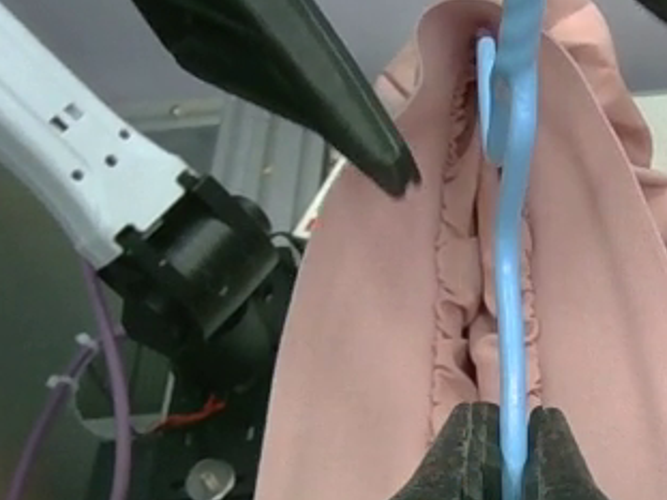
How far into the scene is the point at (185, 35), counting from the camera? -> about 21.7 cm
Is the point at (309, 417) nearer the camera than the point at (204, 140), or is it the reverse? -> the point at (309, 417)
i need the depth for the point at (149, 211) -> about 53.1 cm
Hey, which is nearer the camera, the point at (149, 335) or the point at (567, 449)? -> the point at (567, 449)
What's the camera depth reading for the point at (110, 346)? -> about 62.6 cm
